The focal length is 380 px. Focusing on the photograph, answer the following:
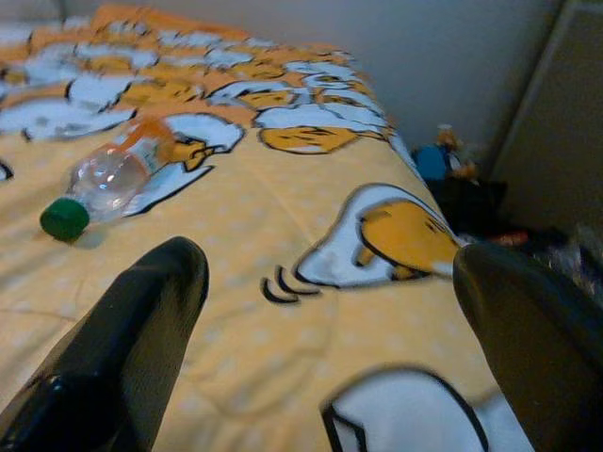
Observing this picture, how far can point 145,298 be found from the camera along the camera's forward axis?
69 millimetres

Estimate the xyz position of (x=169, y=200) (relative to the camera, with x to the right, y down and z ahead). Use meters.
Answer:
(-0.114, -0.019, 0.330)

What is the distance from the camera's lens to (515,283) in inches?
3.04

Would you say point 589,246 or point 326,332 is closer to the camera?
point 326,332

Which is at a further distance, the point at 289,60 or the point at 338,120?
the point at 289,60

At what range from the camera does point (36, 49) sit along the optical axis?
815 millimetres

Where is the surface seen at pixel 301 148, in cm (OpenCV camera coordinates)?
(0.0, -8.7, 44.8)

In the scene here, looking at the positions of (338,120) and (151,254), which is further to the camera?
(338,120)

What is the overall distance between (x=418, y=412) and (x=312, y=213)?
0.174m

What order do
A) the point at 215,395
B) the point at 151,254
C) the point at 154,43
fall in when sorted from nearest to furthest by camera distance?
1. the point at 151,254
2. the point at 215,395
3. the point at 154,43

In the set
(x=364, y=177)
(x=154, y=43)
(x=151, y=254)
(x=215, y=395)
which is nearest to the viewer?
(x=151, y=254)

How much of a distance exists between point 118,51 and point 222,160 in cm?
64.8

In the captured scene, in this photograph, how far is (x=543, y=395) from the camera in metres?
0.071

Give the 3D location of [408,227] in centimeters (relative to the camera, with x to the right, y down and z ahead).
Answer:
(9.2, 0.4, 33.2)

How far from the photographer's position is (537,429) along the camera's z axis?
0.240ft

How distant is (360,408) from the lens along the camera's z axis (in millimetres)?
218

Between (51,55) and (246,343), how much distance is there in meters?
0.838

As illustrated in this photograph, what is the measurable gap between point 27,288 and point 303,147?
0.302m

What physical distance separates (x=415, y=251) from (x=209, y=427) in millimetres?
194

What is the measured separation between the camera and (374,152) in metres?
0.456

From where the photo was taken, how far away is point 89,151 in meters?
0.390

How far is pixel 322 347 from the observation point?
0.237 meters

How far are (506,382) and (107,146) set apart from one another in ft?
1.178
